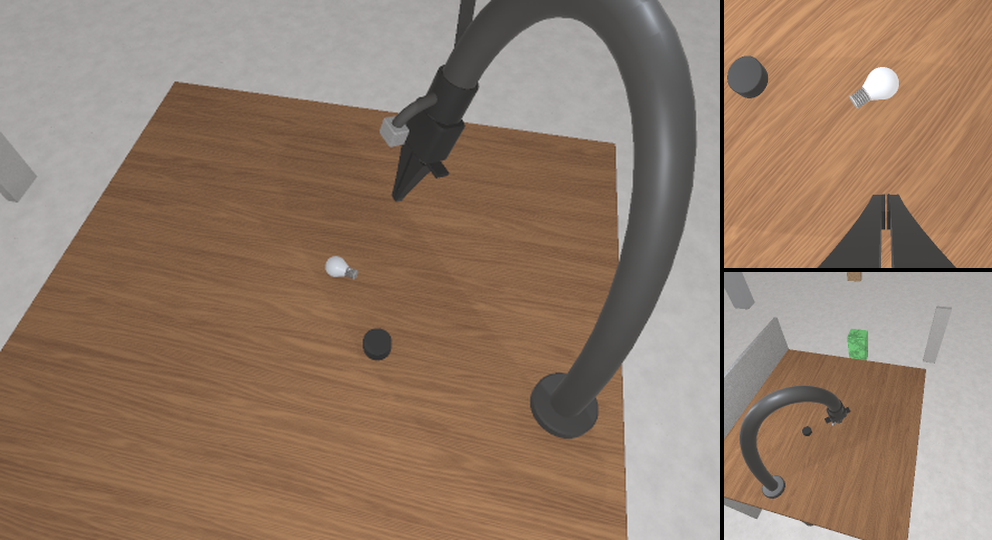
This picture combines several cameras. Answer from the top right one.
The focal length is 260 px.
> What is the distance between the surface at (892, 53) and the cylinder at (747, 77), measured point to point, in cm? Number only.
17
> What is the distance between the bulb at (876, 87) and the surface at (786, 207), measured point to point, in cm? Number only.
16
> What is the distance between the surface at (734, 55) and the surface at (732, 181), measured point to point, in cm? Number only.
15
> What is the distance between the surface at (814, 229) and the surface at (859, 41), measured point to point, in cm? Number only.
22
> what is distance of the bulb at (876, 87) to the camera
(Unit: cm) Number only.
26
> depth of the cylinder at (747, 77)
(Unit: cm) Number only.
27
